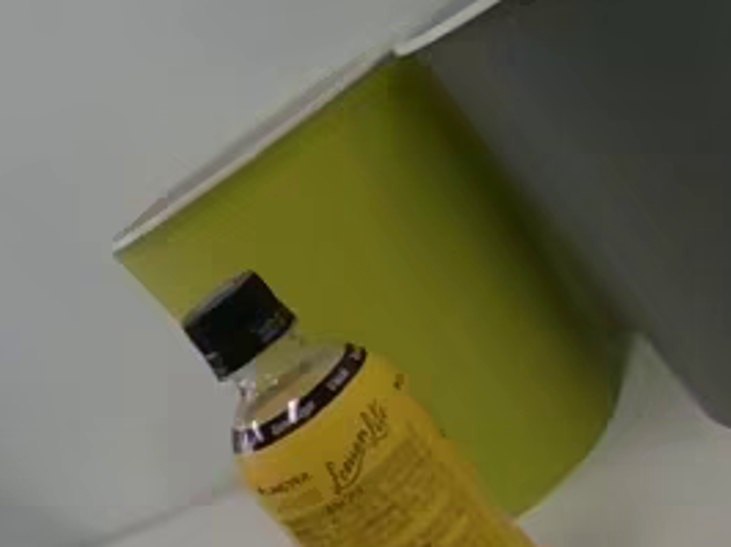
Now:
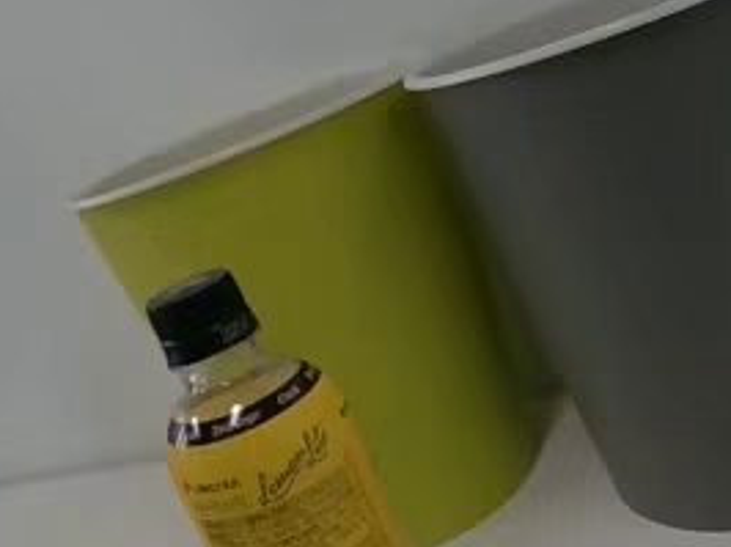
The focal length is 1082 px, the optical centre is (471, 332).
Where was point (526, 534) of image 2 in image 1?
[621, 472]
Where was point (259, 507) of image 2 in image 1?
[334, 495]
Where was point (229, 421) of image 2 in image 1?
[287, 418]
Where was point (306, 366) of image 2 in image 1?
[351, 348]
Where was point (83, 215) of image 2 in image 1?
[121, 256]
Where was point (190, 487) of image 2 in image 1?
[264, 491]
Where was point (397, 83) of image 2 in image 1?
[389, 53]
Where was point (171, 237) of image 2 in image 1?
[206, 257]
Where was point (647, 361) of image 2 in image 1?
[698, 270]
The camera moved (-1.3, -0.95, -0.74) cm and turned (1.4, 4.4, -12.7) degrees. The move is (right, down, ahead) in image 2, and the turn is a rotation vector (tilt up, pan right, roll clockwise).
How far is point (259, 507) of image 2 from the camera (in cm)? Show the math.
Match in image 1: (334, 495)
Lens distortion: small
Without the rotation = (334, 495) rotated by (-1.4, -4.4, 12.7) degrees = (212, 480)
Shift in x = 212 - 259 = -47 px
Pixels from centre = 212 - 471 = -259 px
Depth = (focal length * move right - pixels from centre * move ahead) / shift = (1082 * (-1.3) - (-259) * (-0.74)) / (-47) = (-1406.6 - 191.66) / (-47) = -1598.26 / (-47) = 34.0 cm
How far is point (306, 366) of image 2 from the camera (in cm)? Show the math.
Match in image 1: (351, 348)
Lens distortion: small
Without the rotation = (351, 348) rotated by (-1.4, -4.4, 12.7) degrees = (263, 338)
Shift in x = 263 - 306 = -43 px
Pixels from centre = 263 - 471 = -208 px
Depth = (focal length * move right - pixels from centre * move ahead) / shift = (1082 * (-1.3) - (-208) * (-0.74)) / (-43) = (-1406.6 - 153.92) / (-43) = -1560.52 / (-43) = 36.3 cm
